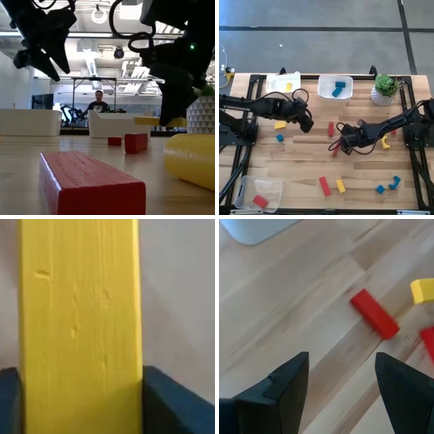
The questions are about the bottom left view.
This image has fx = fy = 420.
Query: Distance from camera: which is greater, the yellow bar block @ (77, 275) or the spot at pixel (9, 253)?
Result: The spot at pixel (9, 253)
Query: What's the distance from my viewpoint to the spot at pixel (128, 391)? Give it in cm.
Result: Around 9.6 cm
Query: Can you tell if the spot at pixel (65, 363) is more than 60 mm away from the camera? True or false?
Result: True
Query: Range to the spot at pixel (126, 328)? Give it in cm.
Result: Around 10.4 cm
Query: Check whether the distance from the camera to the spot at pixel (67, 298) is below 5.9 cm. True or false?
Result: False
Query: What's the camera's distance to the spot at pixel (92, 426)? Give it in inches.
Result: Around 4.0 in
